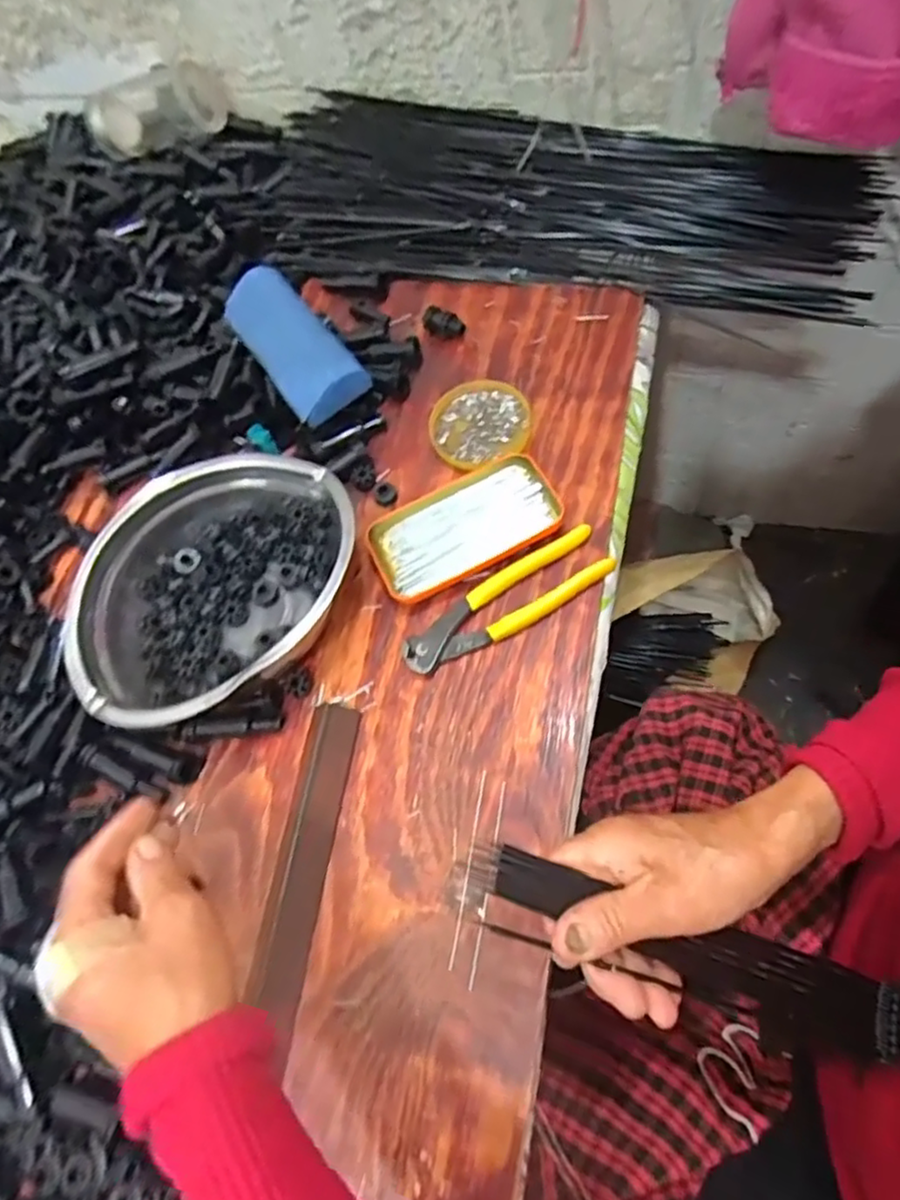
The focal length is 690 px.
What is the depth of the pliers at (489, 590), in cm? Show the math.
Edge pixels: (410, 668), (609, 557)
Actual size across the line of sight: about 16.5 cm
Size in the image = sqrt((609 - 410)^2 + (668 - 557)^2) = 228 px
Depth = focal length * actual size / size in the image = 690 * 16.5 / 228 = 49.9 cm
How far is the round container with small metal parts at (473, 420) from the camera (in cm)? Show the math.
Edge pixels: (428, 424), (532, 424)
Actual size across the line of sight: about 8.7 cm
Size in the image = 532 - 428 = 104 px
Depth = focal length * actual size / size in the image = 690 * 8.7 / 104 = 57.7 cm
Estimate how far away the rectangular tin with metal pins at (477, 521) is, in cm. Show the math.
Edge pixels: (378, 572), (550, 486)
Actual size across the line of sight: about 14.7 cm
Size in the image = sqrt((550 - 378)^2 + (572 - 486)^2) = 192 px
Depth = focal length * actual size / size in the image = 690 * 14.7 / 192 = 52.8 cm
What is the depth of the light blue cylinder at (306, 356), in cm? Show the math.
Edge pixels: (238, 280), (345, 408)
Actual size across the line of sight: about 13.8 cm
Size in the image = sqrt((345 - 238)^2 + (408 - 280)^2) = 167 px
Depth = focal length * actual size / size in the image = 690 * 13.8 / 167 = 57.0 cm
